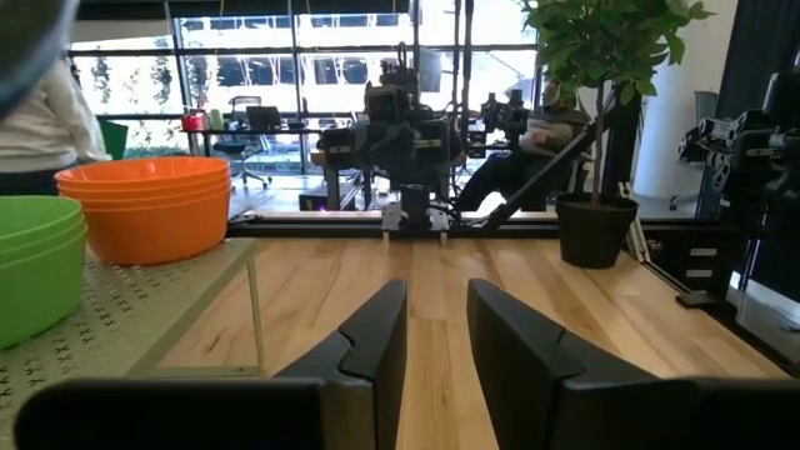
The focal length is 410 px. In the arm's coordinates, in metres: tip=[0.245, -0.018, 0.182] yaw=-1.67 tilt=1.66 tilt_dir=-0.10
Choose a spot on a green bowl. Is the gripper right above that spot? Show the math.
Green bowl: pixel (40, 279)
Going straight down, the gripper lands: below the picture
Offset right in the picture ≈ -0.194 m
Offset up in the picture ≈ 0.086 m
Picture right, in the arm's axes = (cos(yaw), sin(yaw)) = (cos(-1.67), sin(-1.67)) = (-0.099, -0.995)
Picture up, in the arm's axes = (-sin(yaw), cos(yaw)) = (0.995, -0.099)
Move = offset right × picture right + offset up × picture up = -0.194 × (-0.099, -0.995) + 0.086 × (0.995, -0.099) = (0.105, 0.185) m
Target = tip + move = (0.245, -0.018) + (0.105, 0.185) = (0.350, 0.167) m
Length of the move = √(0.105² + 0.185²) = 0.213 m
Lined up (within 0.02 m)? 0.213 ≥ 0.02, so no
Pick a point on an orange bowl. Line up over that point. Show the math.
Orange bowl: pixel (140, 236)
Going straight down, the gripper lands: below the picture
Offset right in the picture ≈ -0.198 m
Offset up in the picture ≈ 0.170 m
Picture right, in the arm's axes = (cos(yaw), sin(yaw)) = (cos(-1.67), sin(-1.67)) = (-0.099, -0.995)
Picture up, in the arm's axes = (-sin(yaw), cos(yaw)) = (0.995, -0.099)
Move = offset right × picture right + offset up × picture up = -0.198 × (-0.099, -0.995) + 0.170 × (0.995, -0.099) = (0.189, 0.180) m
Target = tip + move = (0.245, -0.018) + (0.189, 0.180) = (0.434, 0.162) m
Length of the move = √(0.189² + 0.180²) = 0.261 m
Lined up to begin with (within 0.02 m)? 0.261 ≥ 0.02, so no
